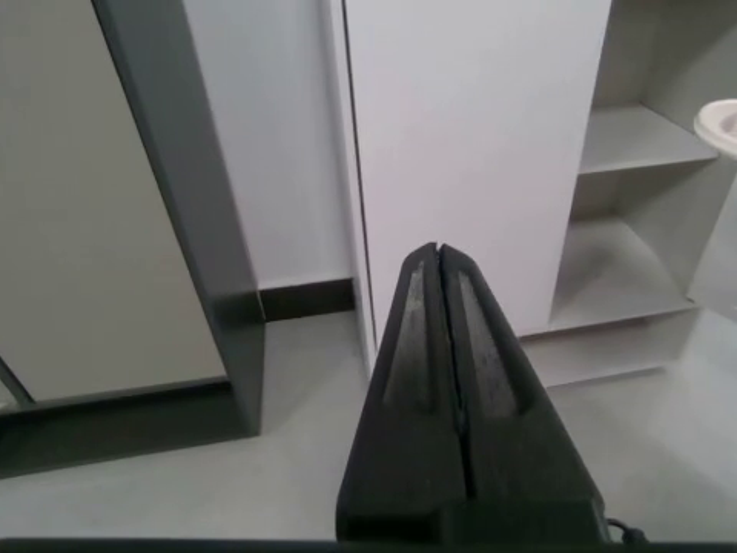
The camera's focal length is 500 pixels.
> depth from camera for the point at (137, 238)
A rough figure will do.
22 in
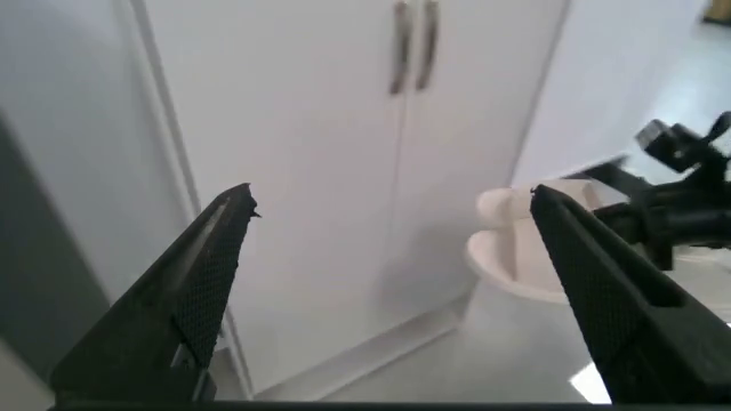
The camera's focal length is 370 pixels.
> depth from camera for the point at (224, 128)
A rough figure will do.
15 in
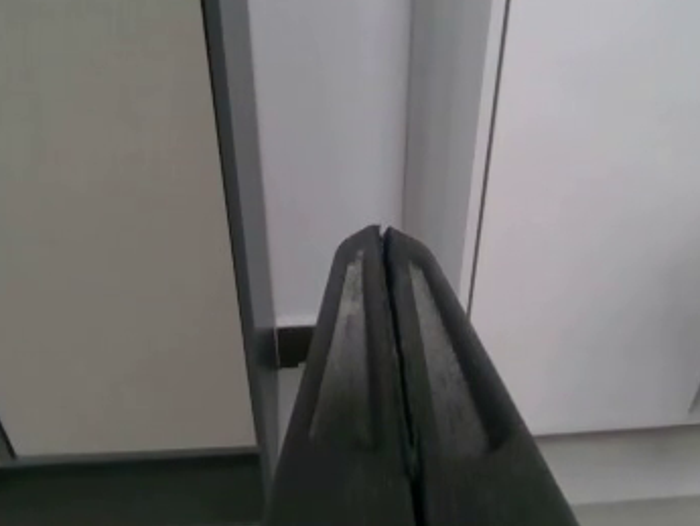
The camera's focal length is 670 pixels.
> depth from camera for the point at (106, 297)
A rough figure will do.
22 in
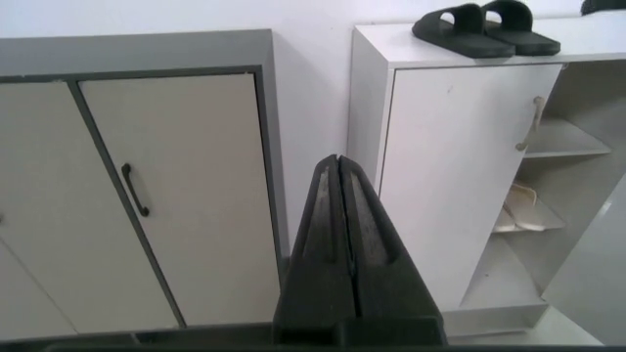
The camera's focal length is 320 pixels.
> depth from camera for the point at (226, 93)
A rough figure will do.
19 in
